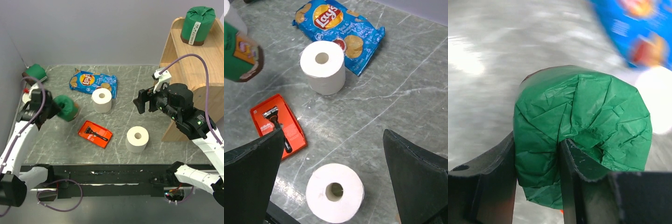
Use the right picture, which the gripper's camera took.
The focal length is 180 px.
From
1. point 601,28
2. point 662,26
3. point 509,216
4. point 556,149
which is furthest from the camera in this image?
point 662,26

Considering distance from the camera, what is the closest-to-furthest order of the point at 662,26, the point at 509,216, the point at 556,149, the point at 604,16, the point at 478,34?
the point at 509,216, the point at 556,149, the point at 478,34, the point at 604,16, the point at 662,26

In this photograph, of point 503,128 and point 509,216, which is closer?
point 509,216

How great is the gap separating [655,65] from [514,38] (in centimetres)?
31.5

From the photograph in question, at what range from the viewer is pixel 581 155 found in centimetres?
9.4

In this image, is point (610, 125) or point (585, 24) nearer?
point (610, 125)

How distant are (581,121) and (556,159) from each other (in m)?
0.03

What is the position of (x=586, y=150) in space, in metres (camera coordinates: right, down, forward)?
(0.019, 0.028, 0.134)

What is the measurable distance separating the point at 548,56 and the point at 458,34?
14.5 centimetres

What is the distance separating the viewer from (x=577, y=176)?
61 millimetres

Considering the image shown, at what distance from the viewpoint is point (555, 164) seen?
12.0 centimetres

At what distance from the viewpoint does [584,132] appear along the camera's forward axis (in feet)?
0.42

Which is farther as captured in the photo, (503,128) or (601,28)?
(601,28)

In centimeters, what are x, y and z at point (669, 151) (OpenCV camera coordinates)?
(31.0, 11.0, 53.4)

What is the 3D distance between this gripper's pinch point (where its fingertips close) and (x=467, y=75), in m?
0.18

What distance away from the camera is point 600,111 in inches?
4.83

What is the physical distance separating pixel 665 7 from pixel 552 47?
262 mm

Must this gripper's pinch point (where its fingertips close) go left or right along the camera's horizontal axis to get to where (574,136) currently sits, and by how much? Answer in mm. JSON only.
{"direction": "right", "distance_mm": 26}

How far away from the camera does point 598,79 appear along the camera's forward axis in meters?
0.12

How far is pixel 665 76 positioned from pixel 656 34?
0.13 meters

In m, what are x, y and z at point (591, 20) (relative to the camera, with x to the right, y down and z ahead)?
(0.061, -0.176, 0.353)

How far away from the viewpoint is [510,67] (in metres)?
0.29

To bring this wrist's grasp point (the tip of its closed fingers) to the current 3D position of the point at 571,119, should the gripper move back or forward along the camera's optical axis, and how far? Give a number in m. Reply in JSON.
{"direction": "back", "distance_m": 0.032}

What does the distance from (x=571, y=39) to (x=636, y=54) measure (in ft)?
0.49

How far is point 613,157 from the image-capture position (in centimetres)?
13.9

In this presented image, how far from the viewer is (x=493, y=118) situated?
291 millimetres

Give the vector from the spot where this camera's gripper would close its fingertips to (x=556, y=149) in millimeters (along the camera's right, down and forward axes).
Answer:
(14, 6, -30)
